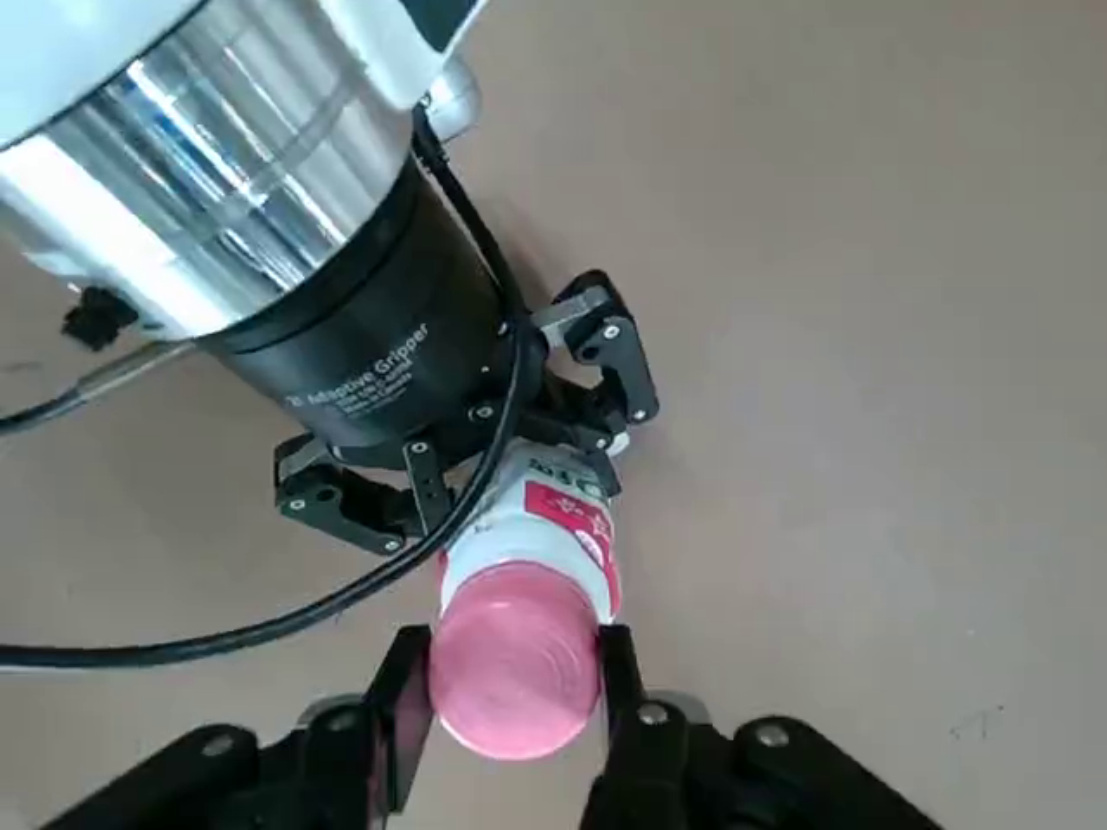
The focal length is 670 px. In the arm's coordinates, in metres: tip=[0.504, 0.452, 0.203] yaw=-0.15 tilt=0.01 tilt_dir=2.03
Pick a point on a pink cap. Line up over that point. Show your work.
Pink cap: at (509, 676)
Where the gripper would land: (519, 652)
Offset right in the picture: about -0.001 m
Offset up in the picture: about -0.001 m
Picture right, in the arm's axes = (cos(yaw), sin(yaw)) = (cos(-0.15), sin(-0.15)) = (0.989, -0.149)
Picture up, in the arm's axes = (-sin(yaw), cos(yaw)) = (0.149, 0.989)
Move = offset right * picture right + offset up * picture up = -0.001 * (0.989, -0.149) + (-0.001) * (0.149, 0.989) = (-0.001, -0.001) m
Target = tip + move = (0.504, 0.452) + (-0.001, -0.001) = (0.503, 0.451) m
Length of the move = sqrt((-0.001)^2 + (-0.001)^2) = 0.001 m
Lined up already (within 0.02 m)? 0.001 < 0.02, so yes
